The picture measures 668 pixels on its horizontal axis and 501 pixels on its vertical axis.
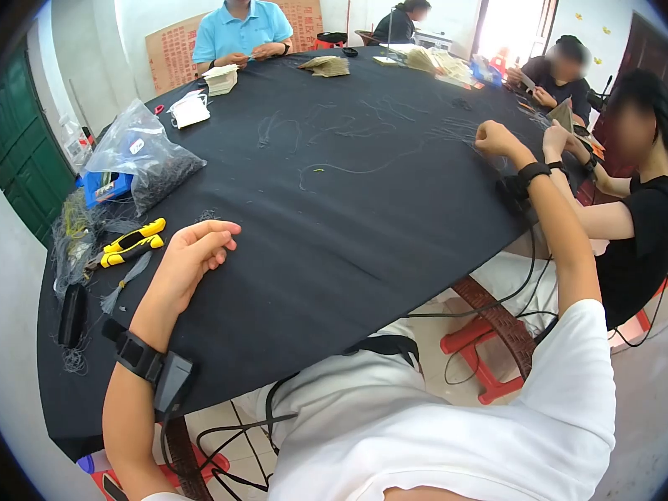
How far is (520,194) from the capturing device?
1.030ft

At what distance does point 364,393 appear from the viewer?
32.0 cm

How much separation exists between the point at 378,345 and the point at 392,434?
22.6 centimetres

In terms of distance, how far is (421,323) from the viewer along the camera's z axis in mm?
999

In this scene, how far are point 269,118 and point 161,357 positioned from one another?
511mm

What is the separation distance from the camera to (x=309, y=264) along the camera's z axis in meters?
0.29

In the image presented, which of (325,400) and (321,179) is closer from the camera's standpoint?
(325,400)

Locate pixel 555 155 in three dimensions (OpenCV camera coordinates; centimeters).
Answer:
(51.2, -22.6, 39.4)

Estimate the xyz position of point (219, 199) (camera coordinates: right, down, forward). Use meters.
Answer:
(-0.177, -0.079, 0.362)

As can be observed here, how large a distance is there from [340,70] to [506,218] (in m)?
0.68

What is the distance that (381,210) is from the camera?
13.42 inches

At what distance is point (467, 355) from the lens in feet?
2.59

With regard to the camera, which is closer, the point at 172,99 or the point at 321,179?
the point at 321,179

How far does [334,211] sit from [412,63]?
0.85 m

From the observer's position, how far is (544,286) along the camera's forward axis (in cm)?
46.5

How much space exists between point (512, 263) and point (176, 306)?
72.4cm

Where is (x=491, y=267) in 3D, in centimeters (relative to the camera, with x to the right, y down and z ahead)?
(42.5, 4.5, 59.5)

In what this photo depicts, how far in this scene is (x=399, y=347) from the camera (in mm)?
419

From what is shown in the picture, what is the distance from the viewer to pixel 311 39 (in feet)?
8.60

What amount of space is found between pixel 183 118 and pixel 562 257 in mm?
841
